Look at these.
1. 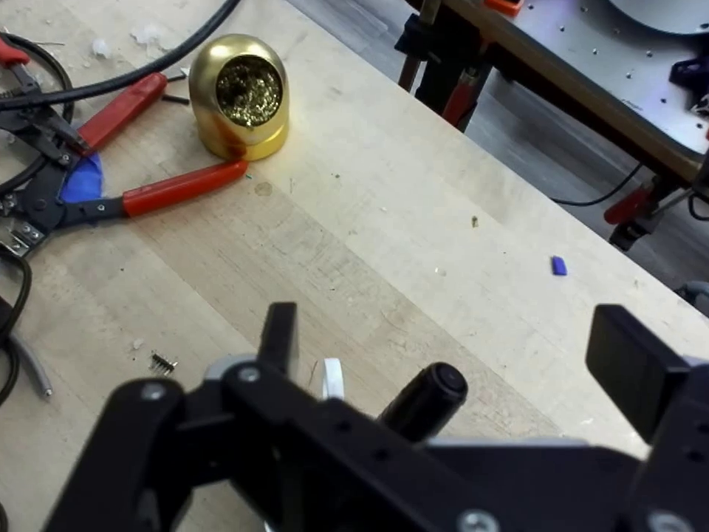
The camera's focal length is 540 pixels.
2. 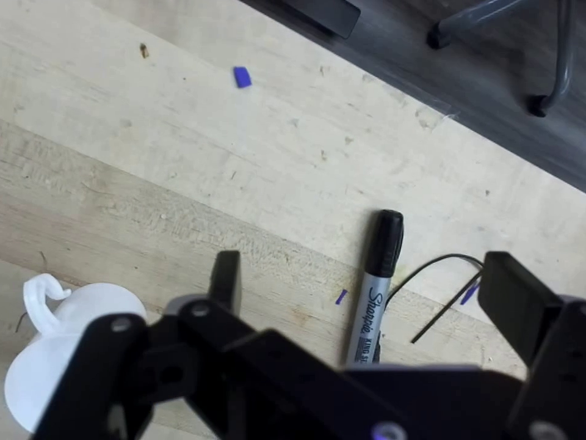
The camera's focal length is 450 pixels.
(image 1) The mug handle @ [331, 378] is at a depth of 11.0 inches.
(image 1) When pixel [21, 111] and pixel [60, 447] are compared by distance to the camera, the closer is pixel [60, 447].
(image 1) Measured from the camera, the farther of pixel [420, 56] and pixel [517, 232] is pixel [420, 56].
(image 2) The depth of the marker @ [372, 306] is 13.9 inches.
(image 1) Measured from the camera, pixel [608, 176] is 61.6 inches away.
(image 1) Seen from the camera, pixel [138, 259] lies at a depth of 14.0 inches.
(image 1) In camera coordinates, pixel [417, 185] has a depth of 15.8 inches.
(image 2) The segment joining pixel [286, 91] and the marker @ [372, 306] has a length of 6.9 inches.
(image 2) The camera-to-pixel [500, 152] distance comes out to 14.3 inches.
